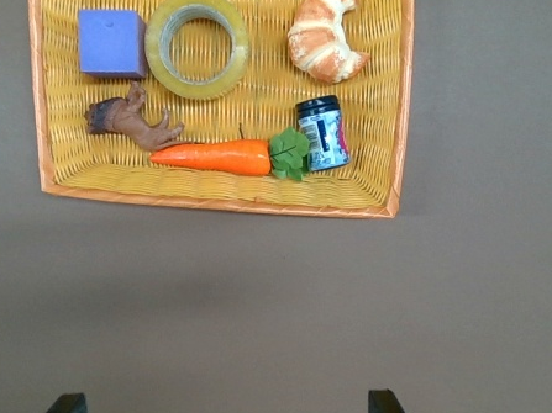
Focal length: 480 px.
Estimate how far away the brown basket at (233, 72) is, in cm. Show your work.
True size ≈ 39.5 cm
Edge pixels: (32, 72), (411, 72)
Size in the image = 411 − 32 = 379 px
Distance from the camera = focal length × true size / size in the image = 480 × 39.5 / 379 = 50.0 cm
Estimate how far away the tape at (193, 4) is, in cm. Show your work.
True size ≈ 11.0 cm
Edge pixels: (145, 50), (247, 38)
Size in the image = √((247 − 145)² + (50 − 38)²) = 103 px
Distance from the camera = focal length × true size / size in the image = 480 × 11.0 / 103 = 51.3 cm
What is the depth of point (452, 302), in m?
0.60
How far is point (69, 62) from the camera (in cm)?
52.8
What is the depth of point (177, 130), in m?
0.56
